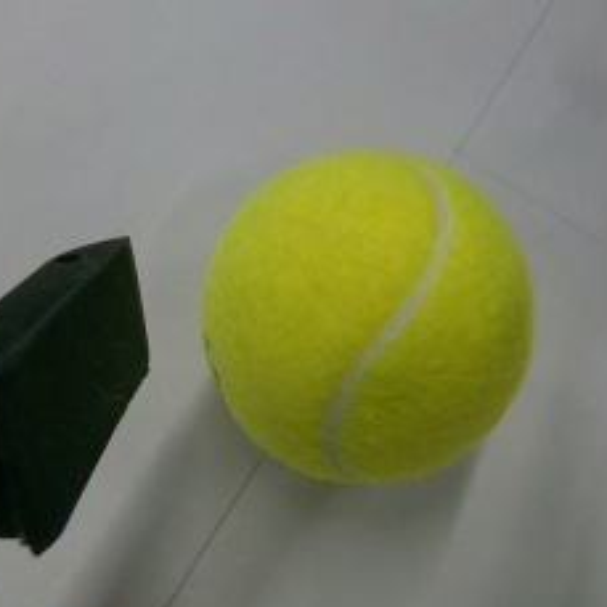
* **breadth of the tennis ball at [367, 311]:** 2.3 inches.
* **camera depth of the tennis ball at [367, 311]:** 3.5 inches.
